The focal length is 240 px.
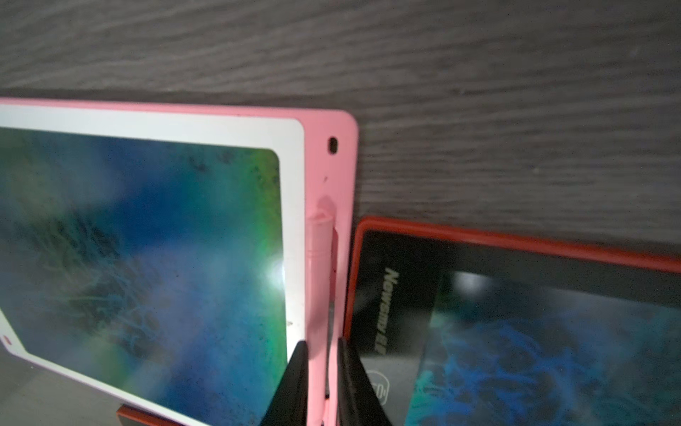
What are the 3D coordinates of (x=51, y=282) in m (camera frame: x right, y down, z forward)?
(-0.170, 0.039, 0.143)

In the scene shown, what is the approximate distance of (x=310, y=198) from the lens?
78mm

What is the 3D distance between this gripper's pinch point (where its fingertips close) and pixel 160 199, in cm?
8.9

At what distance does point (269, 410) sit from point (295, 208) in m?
0.05

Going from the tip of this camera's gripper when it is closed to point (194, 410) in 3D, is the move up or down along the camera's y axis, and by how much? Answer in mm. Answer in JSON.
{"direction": "down", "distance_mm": 67}

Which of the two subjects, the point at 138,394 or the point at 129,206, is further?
the point at 138,394

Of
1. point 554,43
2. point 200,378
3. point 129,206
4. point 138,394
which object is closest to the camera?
point 554,43

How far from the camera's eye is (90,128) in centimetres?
9.1

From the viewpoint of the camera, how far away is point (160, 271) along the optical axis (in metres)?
0.11

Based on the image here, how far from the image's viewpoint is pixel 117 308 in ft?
0.44

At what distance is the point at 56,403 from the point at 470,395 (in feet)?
1.25

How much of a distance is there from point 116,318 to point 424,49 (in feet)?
0.63

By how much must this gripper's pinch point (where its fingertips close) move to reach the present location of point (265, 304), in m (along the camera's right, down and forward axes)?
(-0.029, -0.015, 0.006)

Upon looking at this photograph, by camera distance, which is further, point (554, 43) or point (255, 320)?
point (255, 320)

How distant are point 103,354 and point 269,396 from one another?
0.410 ft

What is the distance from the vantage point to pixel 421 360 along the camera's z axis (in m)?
0.09

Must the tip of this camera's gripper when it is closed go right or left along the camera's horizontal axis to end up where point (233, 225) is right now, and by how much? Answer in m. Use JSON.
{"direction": "left", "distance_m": 0.038}

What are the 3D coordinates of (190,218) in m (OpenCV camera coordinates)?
(-0.057, 0.002, 0.095)

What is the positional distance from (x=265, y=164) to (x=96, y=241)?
0.10 m

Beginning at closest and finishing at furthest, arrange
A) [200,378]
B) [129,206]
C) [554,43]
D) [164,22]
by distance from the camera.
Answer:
1. [554,43]
2. [164,22]
3. [129,206]
4. [200,378]

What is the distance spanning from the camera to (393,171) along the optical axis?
0.07m

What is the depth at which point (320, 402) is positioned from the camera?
102 millimetres

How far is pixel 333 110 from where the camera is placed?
0.225 ft

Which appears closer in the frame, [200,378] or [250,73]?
[250,73]

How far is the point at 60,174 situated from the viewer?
105mm

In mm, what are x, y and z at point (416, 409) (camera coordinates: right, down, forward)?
(35, 76, 100)

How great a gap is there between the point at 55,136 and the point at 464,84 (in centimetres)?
15.2
